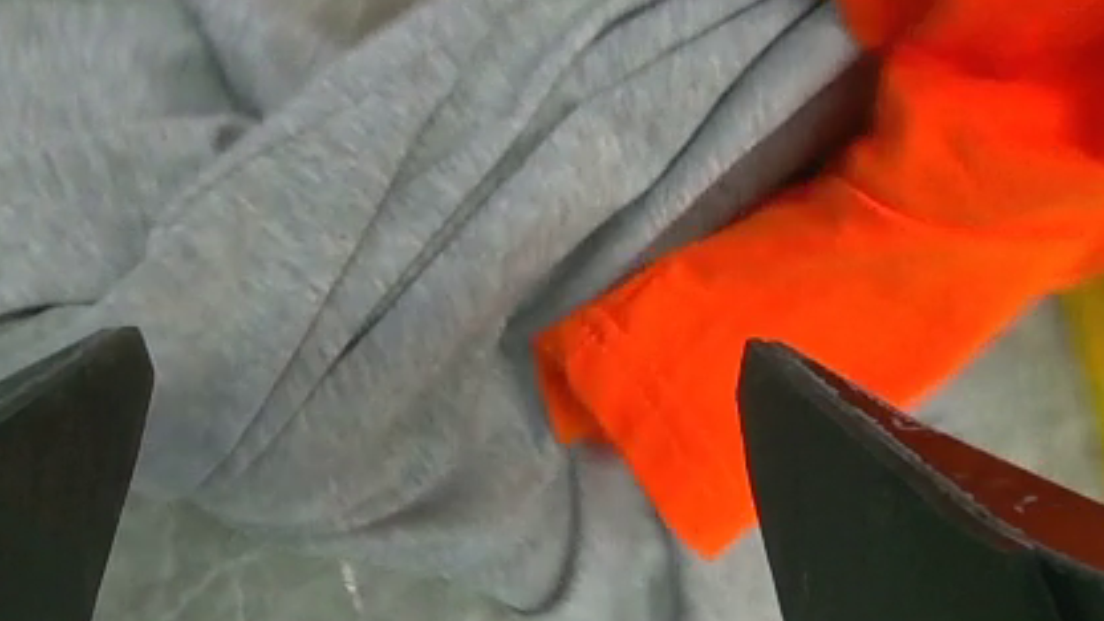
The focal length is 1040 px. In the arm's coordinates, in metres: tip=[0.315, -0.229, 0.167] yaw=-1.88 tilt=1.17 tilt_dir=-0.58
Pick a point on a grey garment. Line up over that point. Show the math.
Grey garment: at (88, 139)
Spot straight below the gripper: (237, 389)
Gap right in the picture: about -0.028 m
Gap up in the picture: about 0.062 m
Picture right, in the arm's axes = (cos(yaw), sin(yaw)) = (cos(-1.88), sin(-1.88)) = (-0.304, -0.953)
Picture up, in the arm's axes = (-sin(yaw), cos(yaw)) = (0.953, -0.304)
Move = gap right * picture right + gap up * picture up = -0.028 * (-0.304, -0.953) + 0.062 * (0.953, -0.304) = (0.068, 0.008) m
New position = tip + move = (0.315, -0.229) + (0.068, 0.008) = (0.383, -0.221) m
Distance to move = sqrt(0.068^2 + 0.008^2) = 0.068 m
Lined up before moving (within 0.02 m)? 0.068 >= 0.02, so no
